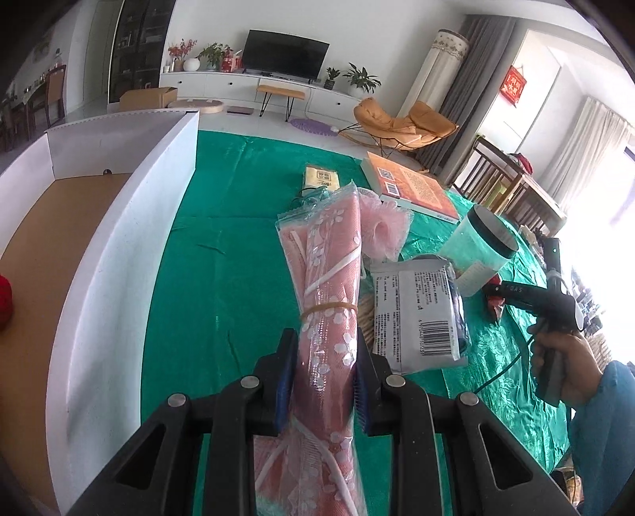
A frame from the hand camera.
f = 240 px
Query: Estimate depth: the green tablecloth at (238, 246). Answer in centimeters. Digits only.
Result: 25.9
Query: The pink bath puff at (387, 230) farther than the surface at (344, 341) by? Answer in centimeters. Digits only.
Result: 16.1
Query: Checking: how far is the yellow pack at (322, 177) from my camera right now? Answer in centimeters. Digits only.
Result: 36.6
Query: Straight-line distance, the yellow pack at (322, 177) to the white printed packet at (417, 314)? Answer in centimeters. Digits only.
Result: 26.1
Query: What is the distance between the camera and the pink flower-print cloth roll at (326, 254)? Answer in centimeters. Digits only.
Result: 11.5
Query: quick q: the open white box at (131, 222) under 7.4 cm from the cam? (Y/N)
Result: N
Query: Between the surface at (403, 305) and the pink bath puff at (387, 230), how far is it? Answer in centimeters. Digits only.
Result: 8.5
Query: How much distance lies between the pink flower-print cloth roll at (326, 254) and the surface at (381, 452), point to point? Answer in centimeters. Digits only.
Result: 17.7
